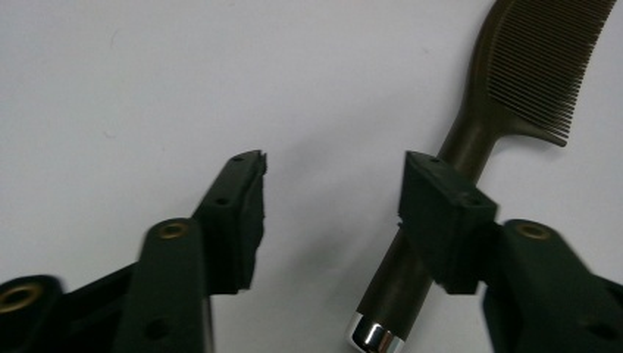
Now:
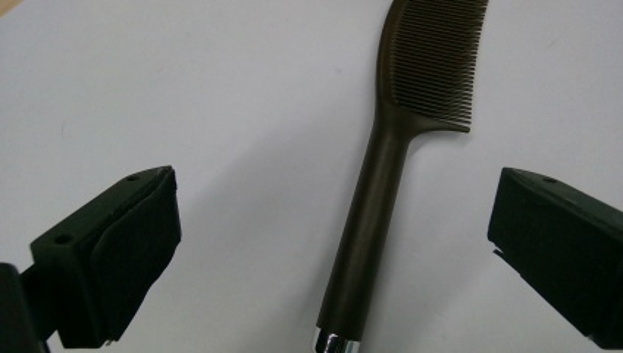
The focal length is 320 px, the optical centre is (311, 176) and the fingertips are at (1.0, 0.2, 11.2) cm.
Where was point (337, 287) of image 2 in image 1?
[389, 274]
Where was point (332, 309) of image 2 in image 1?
[380, 297]
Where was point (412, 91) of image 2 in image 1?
[508, 89]
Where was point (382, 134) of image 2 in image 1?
[470, 122]
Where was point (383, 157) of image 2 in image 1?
[468, 145]
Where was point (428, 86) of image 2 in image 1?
[527, 87]
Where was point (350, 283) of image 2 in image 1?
[407, 272]
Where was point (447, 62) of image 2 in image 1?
[552, 69]
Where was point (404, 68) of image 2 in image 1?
[504, 63]
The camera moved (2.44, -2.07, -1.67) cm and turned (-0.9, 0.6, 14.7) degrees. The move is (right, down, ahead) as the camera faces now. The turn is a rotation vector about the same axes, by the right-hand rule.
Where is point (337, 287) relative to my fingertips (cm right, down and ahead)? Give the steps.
Match in image 1: (389, 274)
Lens distortion: small
With the camera's turn undone = (389, 274) rotated by (0.9, -0.6, -14.7) degrees = (407, 246)
Disparity in x = 407 − 337 = 70 px
Pixels from centre = 407 − 311 = 96 px
Depth = (focal length × move right − pixels from centre × move ahead) / disparity = (320 × 2.44 − 96 × (-1.67)) / 70 = (780.8 − (-160.32)) / 70 = 941.12 / 70 = 13.4 cm
Right of the camera = (x − centre x) × depth / focal length = (337 − 311) × 13.4 / 320 = 1.1 cm
Down from the camera = (y − centre y) × depth / focal length = (287 − 176) × 13.4 / 320 = 4.6 cm
From the fingertips = (right, down, depth) − fingertips = (1.1, 4.6, 13.4) − (1.0, 0.2, 11.2) = (0.1, 4.4, 2.2) cm
Between the fingers? no
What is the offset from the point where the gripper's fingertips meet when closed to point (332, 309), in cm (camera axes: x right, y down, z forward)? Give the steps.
Match in image 1: (380, 297)
Lens distortion: small
With the camera's turn undone = (380, 297) rotated by (0.9, -0.6, -14.7) degrees = (404, 270)
Disparity in x = 404 − 332 = 72 px
Pixels from centre = 404 − 311 = 93 px
Depth = (focal length × move right − pixels from centre × move ahead) / disparity = (320 × 2.44 − 93 × (-1.67)) / 72 = (780.8 − (-155.31)) / 72 = 936.11 / 72 = 13.0 cm
Right of the camera = (x − centre x) × depth / focal length = (332 − 311) × 13.0 / 320 = 0.9 cm
Down from the camera = (y − centre y) × depth / focal length = (309 − 176) × 13.0 / 320 = 5.4 cm
From the fingertips = (right, down, depth) − fingertips = (0.9, 5.4, 13.0) − (1.0, 0.2, 11.2) = (-0.1, 5.2, 1.8) cm
Between the fingers? no
